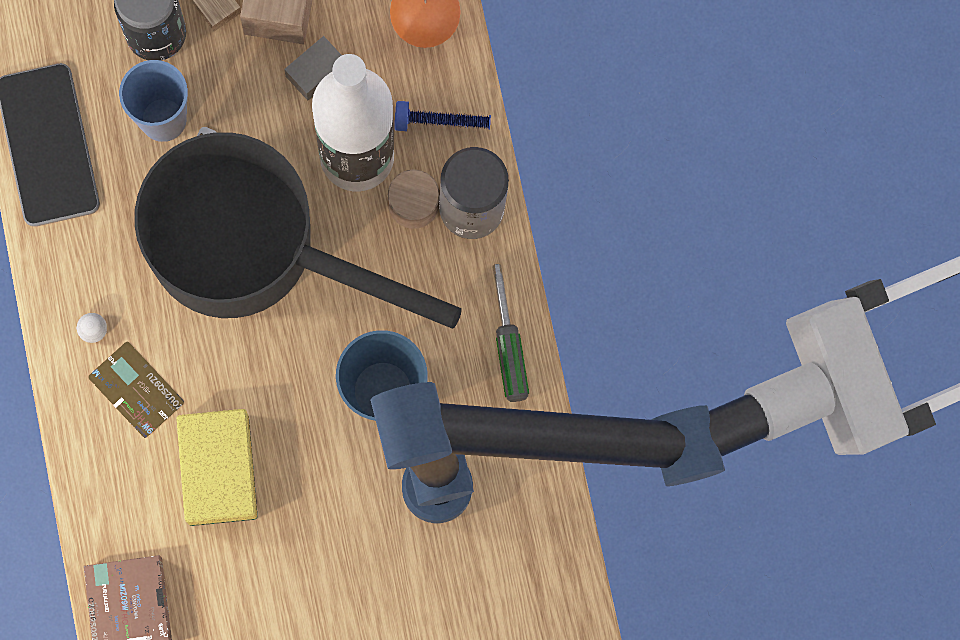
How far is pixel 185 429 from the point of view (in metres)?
2.385

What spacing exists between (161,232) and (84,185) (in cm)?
9.1

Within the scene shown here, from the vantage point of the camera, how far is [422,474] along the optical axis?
83.90 inches

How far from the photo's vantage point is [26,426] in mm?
3321

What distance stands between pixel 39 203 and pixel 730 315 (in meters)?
1.219

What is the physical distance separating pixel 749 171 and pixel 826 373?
1319 mm

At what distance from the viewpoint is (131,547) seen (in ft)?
7.875

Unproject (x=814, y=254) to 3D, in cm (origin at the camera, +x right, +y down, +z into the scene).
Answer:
(46.6, -9.1, 339.5)

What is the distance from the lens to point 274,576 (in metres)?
2.399

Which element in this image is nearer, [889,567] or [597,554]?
[597,554]

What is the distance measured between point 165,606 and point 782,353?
1258 millimetres

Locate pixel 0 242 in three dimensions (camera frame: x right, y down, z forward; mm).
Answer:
(-662, -107, 3368)

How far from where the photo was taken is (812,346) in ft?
6.986

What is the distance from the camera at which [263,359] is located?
243.9 cm

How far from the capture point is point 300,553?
240.4 centimetres

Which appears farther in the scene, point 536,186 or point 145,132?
point 536,186

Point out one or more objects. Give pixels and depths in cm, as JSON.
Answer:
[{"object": "cylinder", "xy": [413, 199], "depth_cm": 243.1}, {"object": "ball", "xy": [91, 327], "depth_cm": 241.0}]
